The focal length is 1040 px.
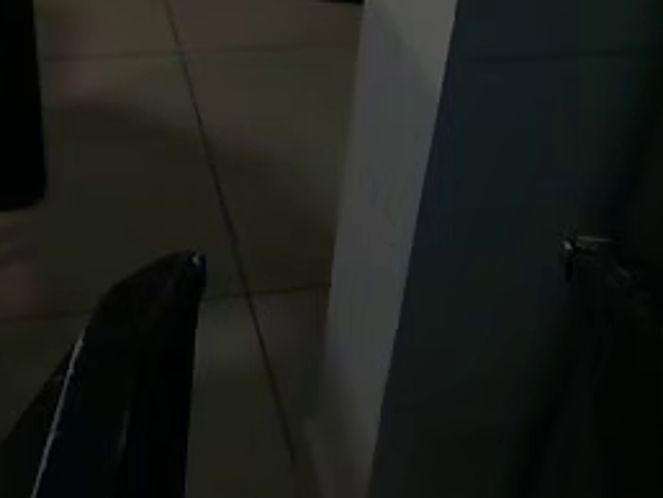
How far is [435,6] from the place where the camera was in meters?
0.553

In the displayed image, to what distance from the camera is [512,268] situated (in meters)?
0.668

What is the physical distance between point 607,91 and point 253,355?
1.917 feet

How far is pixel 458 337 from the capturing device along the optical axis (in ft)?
2.304

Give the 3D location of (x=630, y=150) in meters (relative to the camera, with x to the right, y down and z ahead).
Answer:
(0.176, -0.059, 0.618)

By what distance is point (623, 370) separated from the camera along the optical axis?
9.6 centimetres

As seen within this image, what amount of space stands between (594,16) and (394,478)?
0.394 metres

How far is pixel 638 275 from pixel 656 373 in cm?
1.4

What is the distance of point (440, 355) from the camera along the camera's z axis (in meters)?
0.711

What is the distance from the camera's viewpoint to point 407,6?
0.590 meters

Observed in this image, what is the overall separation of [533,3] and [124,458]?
496 mm

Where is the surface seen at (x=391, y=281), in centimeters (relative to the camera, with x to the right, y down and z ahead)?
(3.7, 1.9, 67.7)

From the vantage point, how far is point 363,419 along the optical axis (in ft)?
2.571

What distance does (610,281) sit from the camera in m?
0.100

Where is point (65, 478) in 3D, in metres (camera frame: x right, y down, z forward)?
(-0.018, 0.016, 0.073)

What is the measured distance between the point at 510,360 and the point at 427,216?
6.27 inches

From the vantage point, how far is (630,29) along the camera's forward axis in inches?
22.07
